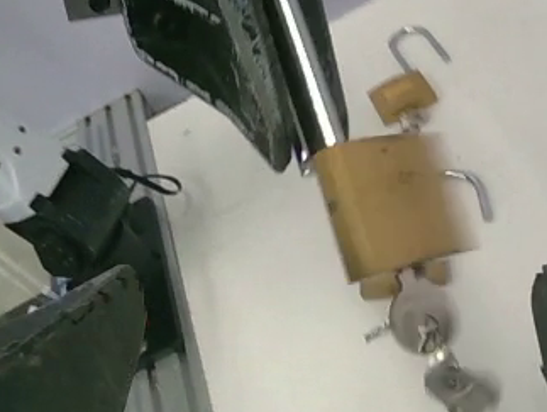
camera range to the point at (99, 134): 83 cm
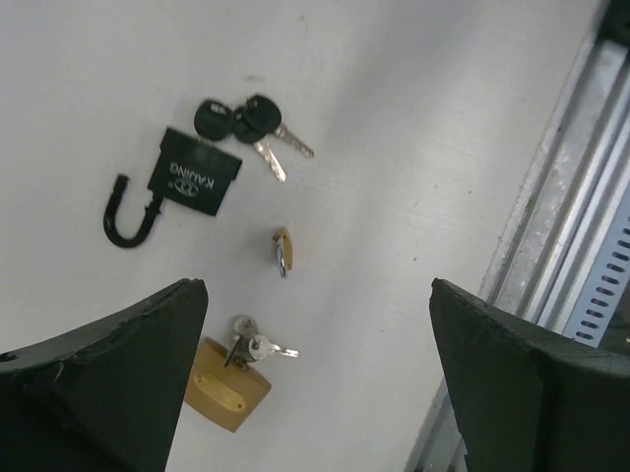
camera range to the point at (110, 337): 9 cm
